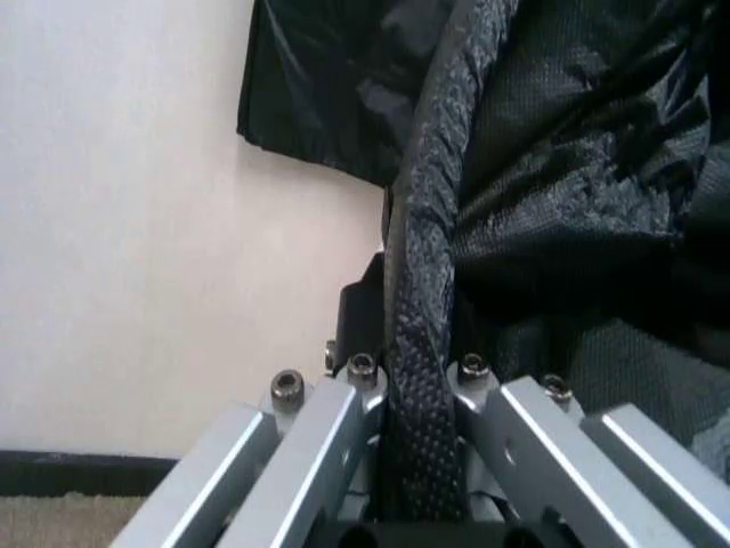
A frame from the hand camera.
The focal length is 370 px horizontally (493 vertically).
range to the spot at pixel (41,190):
35.2 centimeters
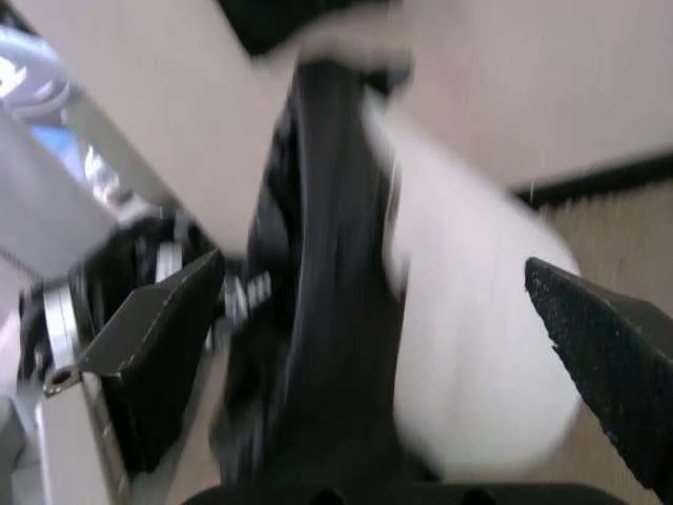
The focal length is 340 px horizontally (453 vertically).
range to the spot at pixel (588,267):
54.4 centimeters
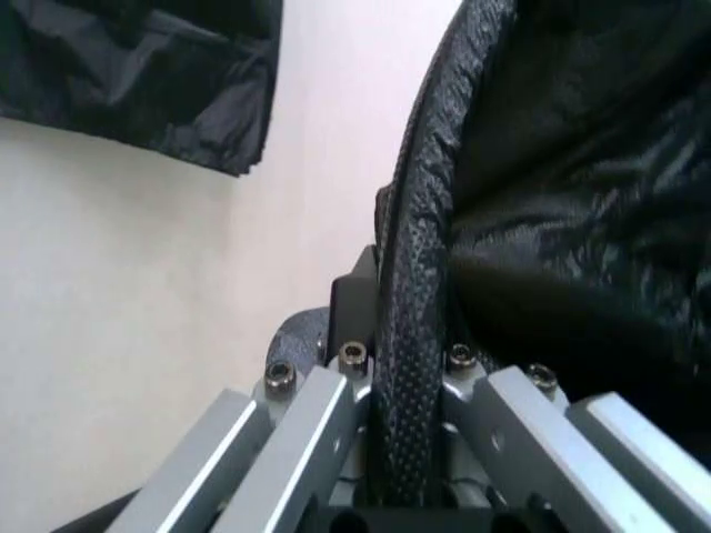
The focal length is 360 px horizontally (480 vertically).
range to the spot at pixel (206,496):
6.6 centimeters
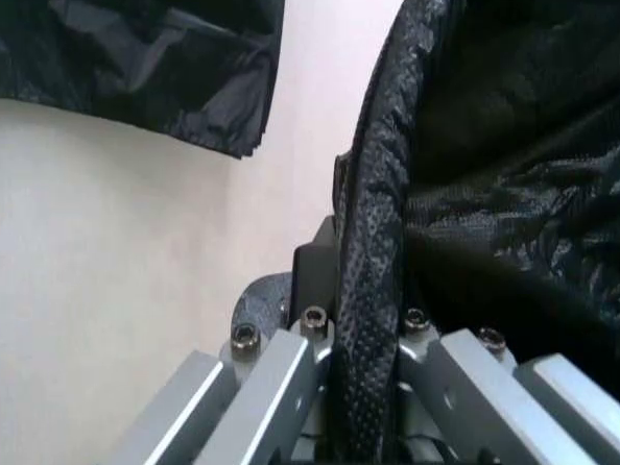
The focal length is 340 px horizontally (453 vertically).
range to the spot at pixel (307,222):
58.2 centimeters
